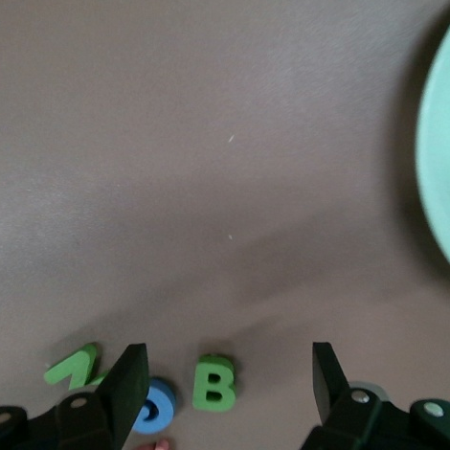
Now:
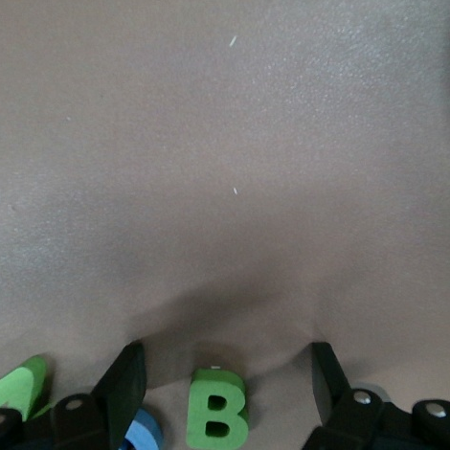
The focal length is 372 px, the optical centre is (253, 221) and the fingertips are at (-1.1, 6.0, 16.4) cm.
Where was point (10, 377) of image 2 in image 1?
[73, 357]
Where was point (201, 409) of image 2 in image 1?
[203, 382]
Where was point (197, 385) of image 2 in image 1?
[200, 366]
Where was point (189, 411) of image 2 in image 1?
[194, 383]
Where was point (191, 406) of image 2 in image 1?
[196, 380]
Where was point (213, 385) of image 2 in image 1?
[212, 366]
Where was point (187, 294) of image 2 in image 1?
[193, 297]
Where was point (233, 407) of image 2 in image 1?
[225, 382]
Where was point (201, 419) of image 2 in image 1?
[203, 390]
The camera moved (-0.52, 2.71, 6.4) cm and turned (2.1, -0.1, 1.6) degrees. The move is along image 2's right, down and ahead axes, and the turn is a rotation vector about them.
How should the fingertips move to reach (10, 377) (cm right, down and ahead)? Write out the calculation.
In image 1: (73, 357)
Lens distortion: small
Corrected for the turn = (73, 357) rotated by (-2.1, 0.1, -1.6) degrees = (75, 378)
Shift in x = 75 - 10 = 65 px
Pixels from centre = 75 - 253 = -178 px
Depth = (focal length * move right - pixels from centre * move ahead) / shift = (372 * (-0.52) - (-178) * 6.4) / 65 = (-193.44 - (-1139.2)) / 65 = 945.76 / 65 = 14.6 cm
Right of the camera: about -9.7 cm
Down from the camera: about 6.2 cm
Offset = (right, down, depth) - fingertips = (-9.7, 6.2, 14.6) - (-1.1, 6.0, 16.4) = (-8.6, 0.2, -1.8) cm
Is that point where the fingertips would close? no
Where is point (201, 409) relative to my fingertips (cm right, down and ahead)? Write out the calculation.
In image 1: (203, 382)
Lens distortion: small
Corrected for the turn = (203, 382) rotated by (-2.1, 0.1, -1.6) degrees = (208, 400)
Shift in y = 400 - 409 = -9 px, too small to triangulate
Estimated depth: about 14.6 cm
Right of the camera = (x - centre x) * depth / focal length = (201 - 253) * 14.6 / 372 = -2.0 cm
Down from the camera = (y - centre y) * depth / focal length = (409 - 221) * 14.6 / 372 = 7.4 cm
Offset = (right, down, depth) - fingertips = (-2.0, 7.4, 14.6) - (-1.1, 6.0, 16.4) = (-0.9, 1.4, -1.8) cm
Is that point where the fingertips would close? maybe
